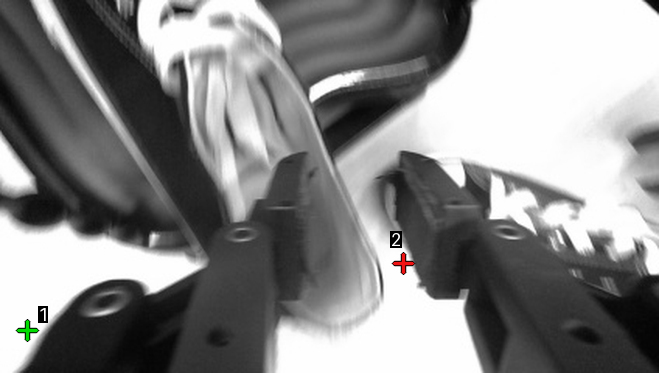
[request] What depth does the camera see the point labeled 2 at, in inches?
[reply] 11.5in
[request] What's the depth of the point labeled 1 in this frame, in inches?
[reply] 10.3in
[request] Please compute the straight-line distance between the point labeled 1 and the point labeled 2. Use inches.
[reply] 12.0in
